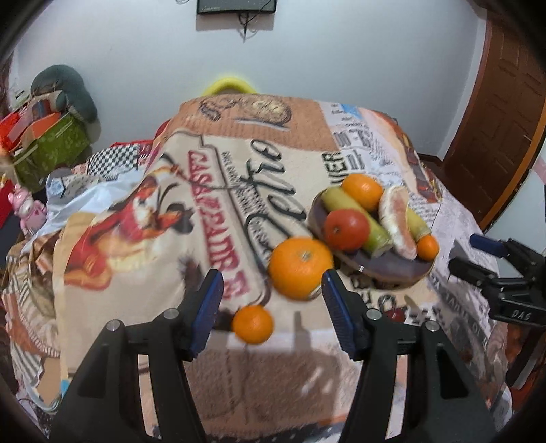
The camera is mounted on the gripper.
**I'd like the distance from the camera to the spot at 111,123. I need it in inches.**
It's roughly 37.2 inches from the lens.

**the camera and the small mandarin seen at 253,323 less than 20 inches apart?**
yes

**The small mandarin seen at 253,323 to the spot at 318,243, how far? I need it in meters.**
Roughly 0.100 meters in a straight line.

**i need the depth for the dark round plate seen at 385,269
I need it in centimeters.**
About 21.7 centimeters.

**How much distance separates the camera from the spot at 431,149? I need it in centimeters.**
Approximately 163.8 centimeters.

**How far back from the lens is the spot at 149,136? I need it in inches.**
Close to 43.8 inches.

